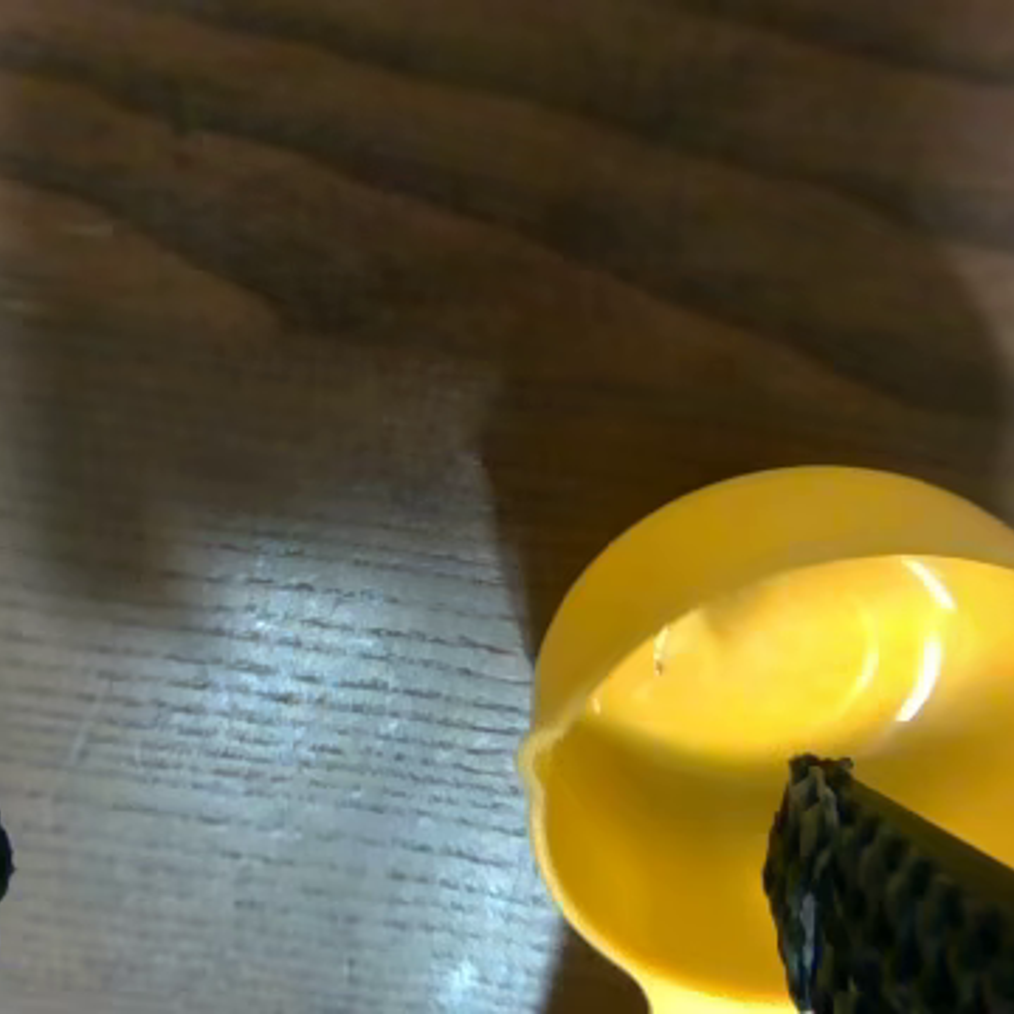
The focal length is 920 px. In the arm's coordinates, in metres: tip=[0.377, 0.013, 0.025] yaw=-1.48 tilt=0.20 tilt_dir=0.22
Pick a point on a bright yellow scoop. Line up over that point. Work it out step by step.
Bright yellow scoop: pixel (818, 615)
Going straight down, the gripper lands at: (389, 694)
Offset right in the picture ≈ 0.055 m
Offset up in the picture ≈ 0.015 m
Picture right, in the arm's axes = (cos(yaw), sin(yaw)) = (cos(-1.48), sin(-1.48)) = (0.091, -0.996)
Picture up, in the arm's axes = (-sin(yaw), cos(yaw)) = (0.996, 0.091)
Move = offset right × picture right + offset up × picture up = 0.055 × (0.091, -0.996) + 0.015 × (0.996, 0.091) = (0.020, -0.053) m
Target = tip + move = (0.377, 0.013) + (0.020, -0.053) = (0.397, -0.040) m
Length of the move = √(0.020² + (-0.053)²) = 0.057 m
Lined up before the move (within 0.02 m)? 0.057 ≥ 0.02, so no
